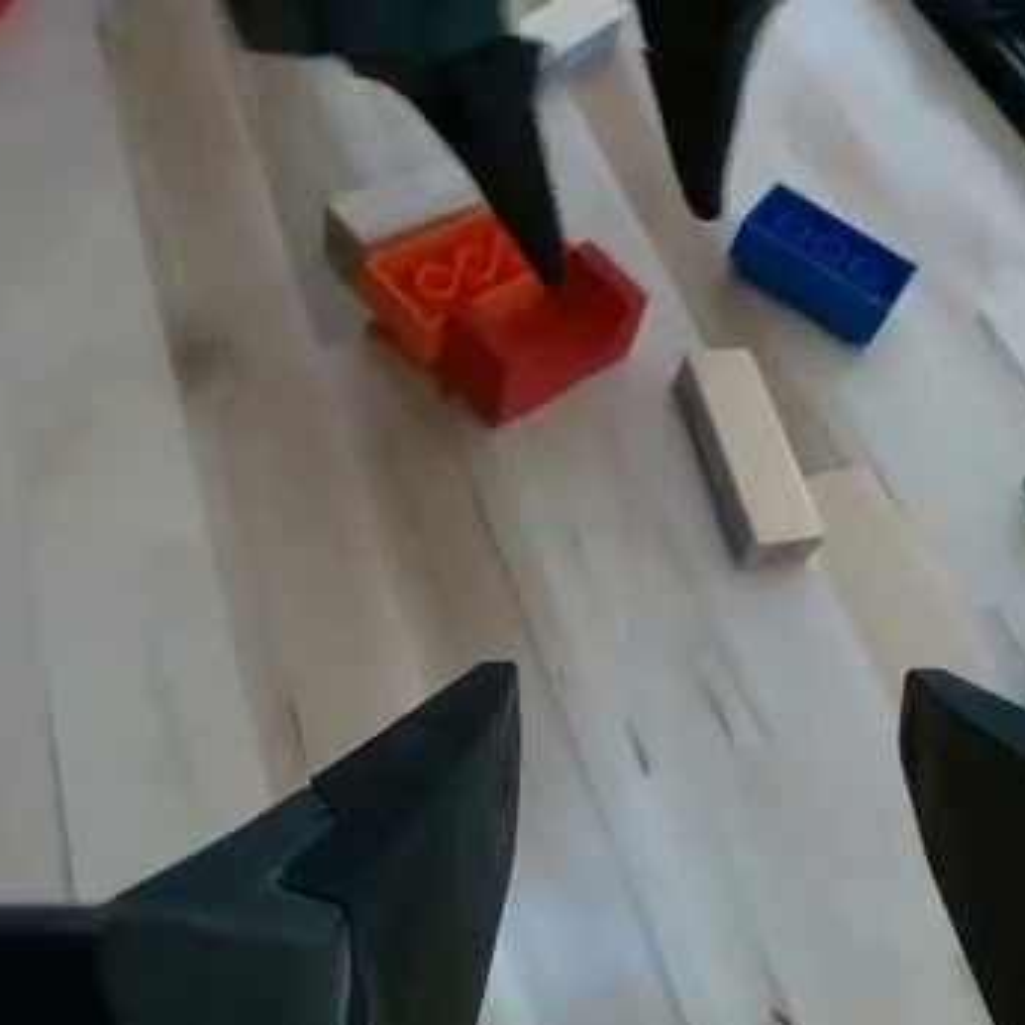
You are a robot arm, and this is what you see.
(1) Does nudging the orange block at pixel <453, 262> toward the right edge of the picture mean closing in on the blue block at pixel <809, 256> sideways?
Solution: yes
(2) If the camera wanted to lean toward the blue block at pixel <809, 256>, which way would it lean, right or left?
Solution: right
